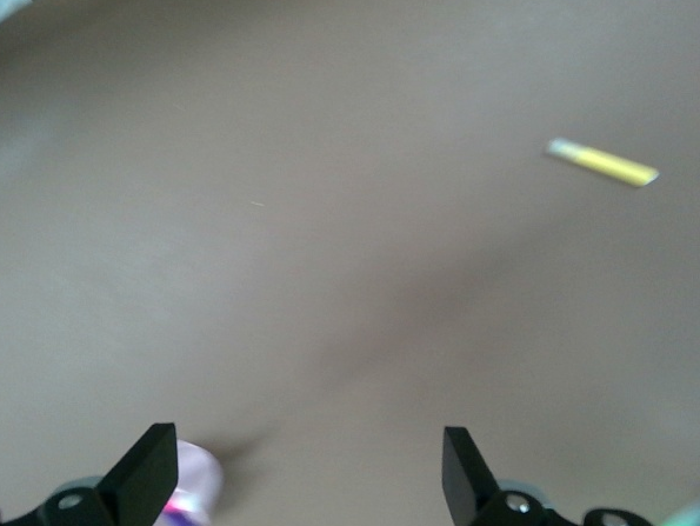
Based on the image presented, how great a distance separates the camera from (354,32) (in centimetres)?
51.1

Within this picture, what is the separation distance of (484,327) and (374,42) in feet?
1.155

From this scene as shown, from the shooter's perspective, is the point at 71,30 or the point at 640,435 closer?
the point at 71,30

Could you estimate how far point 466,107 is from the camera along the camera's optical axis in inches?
20.84

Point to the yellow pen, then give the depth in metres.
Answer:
(601, 162), 0.547 metres

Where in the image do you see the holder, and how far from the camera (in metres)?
[191,481], 0.497 metres

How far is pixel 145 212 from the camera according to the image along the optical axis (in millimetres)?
495

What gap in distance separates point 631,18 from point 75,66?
2.083 ft

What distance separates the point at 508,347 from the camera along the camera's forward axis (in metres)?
0.549

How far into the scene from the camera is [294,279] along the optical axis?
0.517 meters

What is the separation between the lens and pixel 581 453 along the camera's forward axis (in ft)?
1.857

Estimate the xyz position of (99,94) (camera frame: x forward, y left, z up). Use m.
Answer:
(0.484, 0.268, 0.180)

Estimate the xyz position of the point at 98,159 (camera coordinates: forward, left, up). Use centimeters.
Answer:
(48.7, 27.1, 11.2)

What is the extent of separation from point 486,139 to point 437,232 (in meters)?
0.123

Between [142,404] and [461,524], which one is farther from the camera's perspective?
[142,404]

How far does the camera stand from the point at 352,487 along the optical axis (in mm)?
535

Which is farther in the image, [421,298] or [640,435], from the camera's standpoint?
[640,435]

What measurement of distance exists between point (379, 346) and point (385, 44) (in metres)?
0.345

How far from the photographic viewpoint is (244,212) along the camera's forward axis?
50.7 cm
